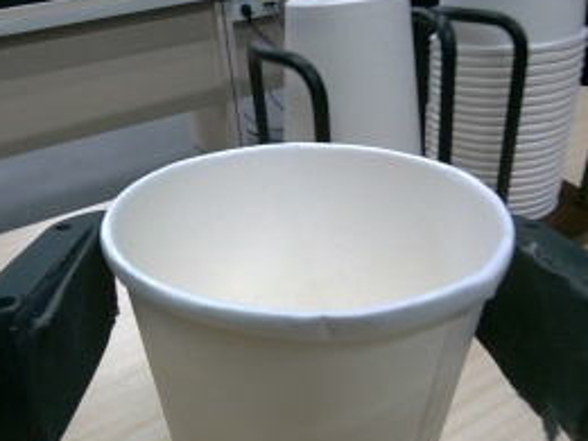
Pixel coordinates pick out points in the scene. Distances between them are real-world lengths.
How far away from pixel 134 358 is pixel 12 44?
4.400 ft

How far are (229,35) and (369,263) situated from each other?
151.2cm

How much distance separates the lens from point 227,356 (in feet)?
0.207

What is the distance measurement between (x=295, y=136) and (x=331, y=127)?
0.022 metres

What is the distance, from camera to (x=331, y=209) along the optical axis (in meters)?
0.111

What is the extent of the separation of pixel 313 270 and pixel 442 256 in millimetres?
33

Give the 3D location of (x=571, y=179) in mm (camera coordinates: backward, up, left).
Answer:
(-358, 29, -193)

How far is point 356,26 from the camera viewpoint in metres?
0.199

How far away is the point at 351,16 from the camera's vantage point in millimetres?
197

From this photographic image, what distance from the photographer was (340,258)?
0.114 m

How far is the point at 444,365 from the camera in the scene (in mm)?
72

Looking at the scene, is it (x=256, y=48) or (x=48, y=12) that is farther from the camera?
(x=48, y=12)

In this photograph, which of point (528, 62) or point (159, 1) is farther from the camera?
point (159, 1)

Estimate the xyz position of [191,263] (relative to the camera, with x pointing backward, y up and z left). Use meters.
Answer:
(-0.101, -0.009, 0.021)

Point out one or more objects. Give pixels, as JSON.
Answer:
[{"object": "cup", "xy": [306, 306]}]

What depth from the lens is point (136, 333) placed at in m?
0.247

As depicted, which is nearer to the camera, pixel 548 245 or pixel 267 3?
pixel 548 245

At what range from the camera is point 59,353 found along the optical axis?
0.071m
